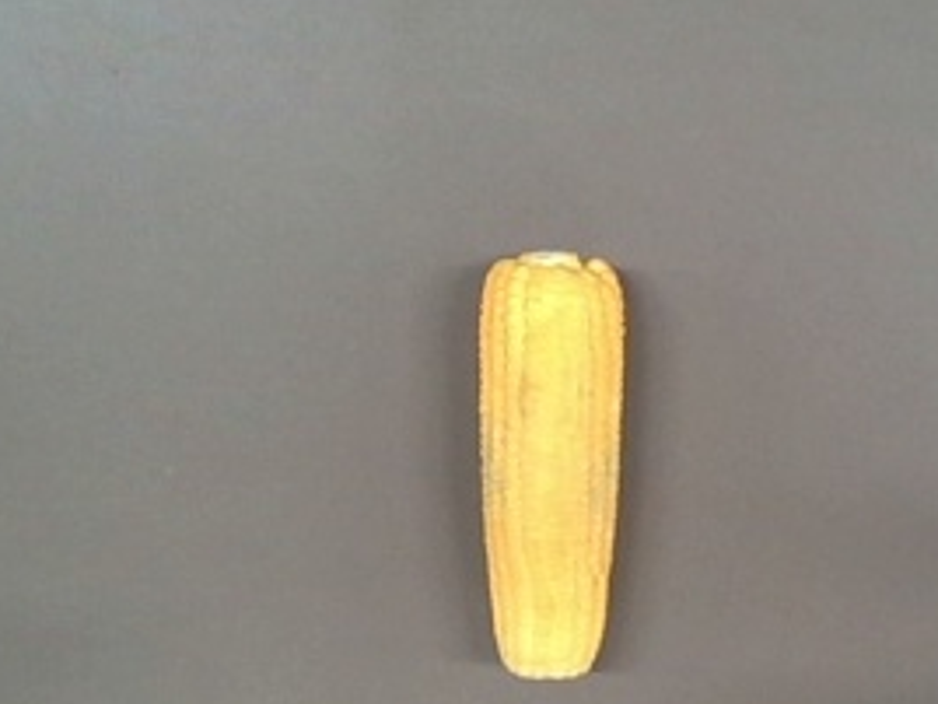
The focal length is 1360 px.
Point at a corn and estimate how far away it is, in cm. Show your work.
Position in the image: (551, 313)
Edges: (551, 253), (551, 677)
Apparent size = 677 − 253 = 424 px
Physical size ≈ 15.3 cm
Depth = focal length × physical size ÷ apparent size = 1360 × 15.3 ÷ 424 = 49.1 cm
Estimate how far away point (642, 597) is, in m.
0.53
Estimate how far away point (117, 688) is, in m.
0.53
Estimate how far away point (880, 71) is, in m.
0.49
